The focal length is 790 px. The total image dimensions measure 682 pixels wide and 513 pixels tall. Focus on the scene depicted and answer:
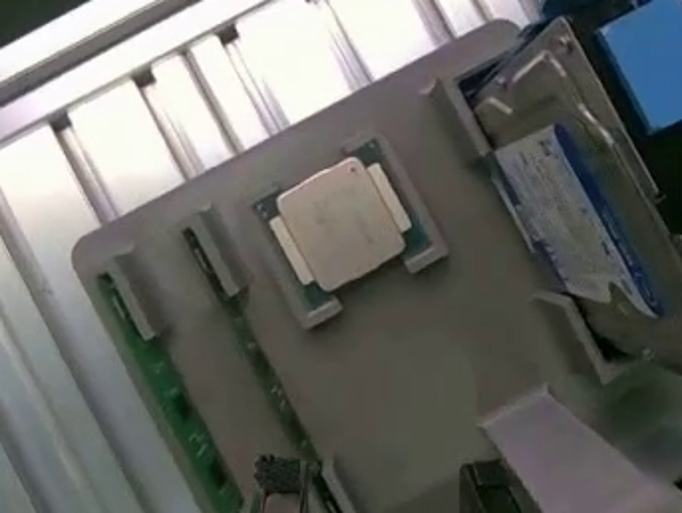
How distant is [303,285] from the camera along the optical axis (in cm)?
31.1

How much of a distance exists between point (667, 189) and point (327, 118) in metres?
0.17

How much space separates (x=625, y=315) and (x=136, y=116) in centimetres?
20.8

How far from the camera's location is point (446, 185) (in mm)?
319

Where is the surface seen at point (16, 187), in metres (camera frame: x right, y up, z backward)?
(-0.136, 0.029, -0.327)

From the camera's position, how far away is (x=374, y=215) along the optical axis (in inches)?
12.03

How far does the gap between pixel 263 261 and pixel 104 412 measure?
0.302ft

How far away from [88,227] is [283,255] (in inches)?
3.34

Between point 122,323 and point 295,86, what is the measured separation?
0.12 meters

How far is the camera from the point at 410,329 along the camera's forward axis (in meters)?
0.32

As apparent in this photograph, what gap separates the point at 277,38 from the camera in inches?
12.77

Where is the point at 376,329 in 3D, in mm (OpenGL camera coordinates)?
(15, -29, -321)

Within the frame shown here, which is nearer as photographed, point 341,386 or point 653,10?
point 653,10

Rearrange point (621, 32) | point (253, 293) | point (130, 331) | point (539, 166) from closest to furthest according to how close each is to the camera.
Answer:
point (621, 32) < point (539, 166) < point (130, 331) < point (253, 293)

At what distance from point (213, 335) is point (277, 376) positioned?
0.101 feet

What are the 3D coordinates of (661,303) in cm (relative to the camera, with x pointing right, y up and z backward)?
(8.3, -1.2, -20.3)

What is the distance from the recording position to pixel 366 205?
30.5 centimetres

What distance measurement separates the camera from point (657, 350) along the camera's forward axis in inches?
8.97

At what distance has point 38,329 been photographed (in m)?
0.33

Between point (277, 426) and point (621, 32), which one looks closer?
point (621, 32)

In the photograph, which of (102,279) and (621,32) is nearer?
(621,32)

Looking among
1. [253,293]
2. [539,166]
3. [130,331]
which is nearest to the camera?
[539,166]

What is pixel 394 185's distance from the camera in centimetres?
30.9
